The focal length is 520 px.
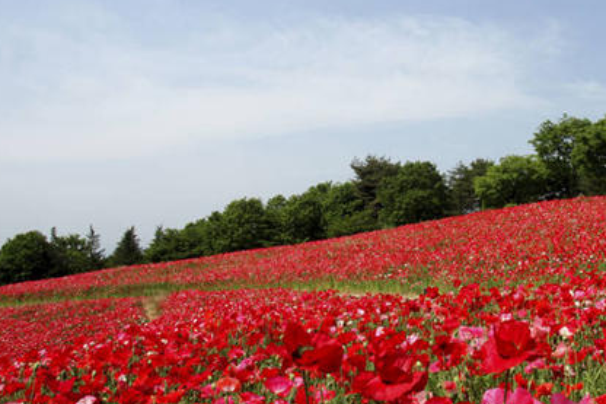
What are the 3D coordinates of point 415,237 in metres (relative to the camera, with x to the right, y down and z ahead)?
(5.42, 1.64, 24.42)

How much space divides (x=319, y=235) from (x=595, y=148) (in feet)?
104

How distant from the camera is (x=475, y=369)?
334 centimetres

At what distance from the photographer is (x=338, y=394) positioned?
401 cm

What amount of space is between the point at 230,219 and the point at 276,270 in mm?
32135

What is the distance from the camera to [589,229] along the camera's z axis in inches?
638

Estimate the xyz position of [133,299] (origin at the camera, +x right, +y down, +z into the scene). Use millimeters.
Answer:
(-6929, 4009, 25215)

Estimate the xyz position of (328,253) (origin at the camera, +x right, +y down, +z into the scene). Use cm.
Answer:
(143, 239, 2598)

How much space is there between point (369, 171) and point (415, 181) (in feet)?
70.9

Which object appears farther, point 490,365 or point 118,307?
point 118,307

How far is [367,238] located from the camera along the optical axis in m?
29.6

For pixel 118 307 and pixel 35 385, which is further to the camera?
pixel 118 307

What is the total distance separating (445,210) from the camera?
167 feet

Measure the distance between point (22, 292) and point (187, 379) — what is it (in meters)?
33.8

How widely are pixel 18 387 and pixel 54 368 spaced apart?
56.2 inches

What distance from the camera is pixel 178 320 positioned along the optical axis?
11.5 metres

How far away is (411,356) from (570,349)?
7.08 ft

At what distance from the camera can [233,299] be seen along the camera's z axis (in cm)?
1413

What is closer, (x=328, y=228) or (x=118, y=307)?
(x=118, y=307)

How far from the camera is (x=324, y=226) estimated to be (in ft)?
210

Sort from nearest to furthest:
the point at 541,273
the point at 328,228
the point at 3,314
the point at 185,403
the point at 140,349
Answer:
1. the point at 185,403
2. the point at 140,349
3. the point at 541,273
4. the point at 3,314
5. the point at 328,228

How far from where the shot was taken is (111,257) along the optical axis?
78018 millimetres

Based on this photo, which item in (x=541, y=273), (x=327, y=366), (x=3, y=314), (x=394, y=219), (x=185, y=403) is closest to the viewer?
(x=327, y=366)
